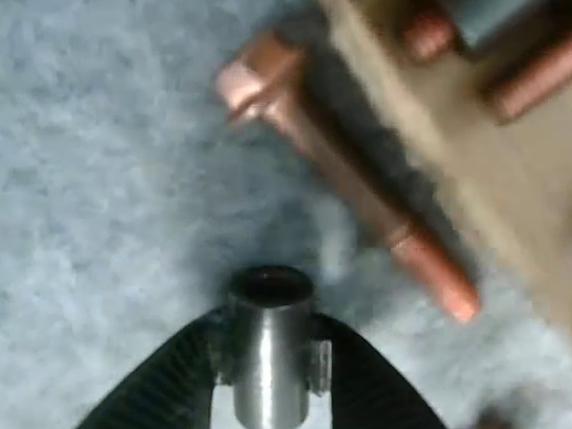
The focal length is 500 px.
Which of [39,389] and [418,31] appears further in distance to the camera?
[39,389]

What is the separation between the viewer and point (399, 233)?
0.098 meters

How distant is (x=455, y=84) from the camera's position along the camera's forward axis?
0.093 metres

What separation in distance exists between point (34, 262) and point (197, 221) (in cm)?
3.9

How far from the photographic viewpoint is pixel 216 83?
0.091 m

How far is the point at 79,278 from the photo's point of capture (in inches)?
4.45

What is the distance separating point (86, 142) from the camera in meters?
0.099

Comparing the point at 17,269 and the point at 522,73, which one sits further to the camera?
the point at 17,269

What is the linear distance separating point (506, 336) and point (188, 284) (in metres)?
0.073

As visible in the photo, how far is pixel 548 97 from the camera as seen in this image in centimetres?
8.9

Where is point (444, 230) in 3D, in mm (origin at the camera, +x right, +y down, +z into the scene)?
(33, 3, 104)

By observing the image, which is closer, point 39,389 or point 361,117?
point 361,117

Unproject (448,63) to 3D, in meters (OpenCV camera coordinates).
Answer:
(0.030, -0.027, 0.091)

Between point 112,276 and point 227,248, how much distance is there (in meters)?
0.028

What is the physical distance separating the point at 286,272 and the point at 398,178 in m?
0.031

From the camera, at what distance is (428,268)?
10.2cm

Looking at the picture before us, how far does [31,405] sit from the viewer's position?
130mm

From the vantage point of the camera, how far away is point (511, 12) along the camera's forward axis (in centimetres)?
8.2

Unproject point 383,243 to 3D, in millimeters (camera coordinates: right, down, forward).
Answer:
(20, 6, 102)

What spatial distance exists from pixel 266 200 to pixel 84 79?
0.040m
